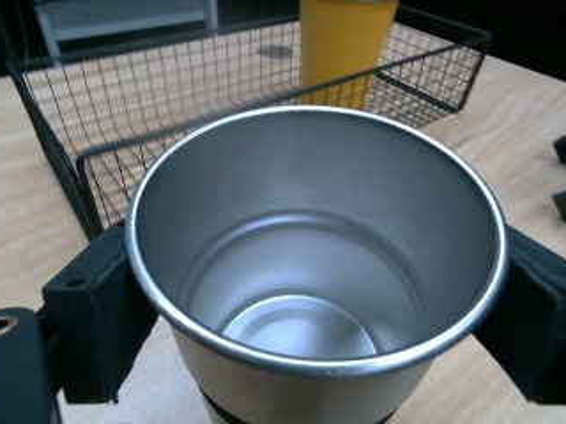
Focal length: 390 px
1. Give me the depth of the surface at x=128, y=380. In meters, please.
0.182
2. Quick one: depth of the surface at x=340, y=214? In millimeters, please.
119
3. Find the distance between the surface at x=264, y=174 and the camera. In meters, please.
0.108
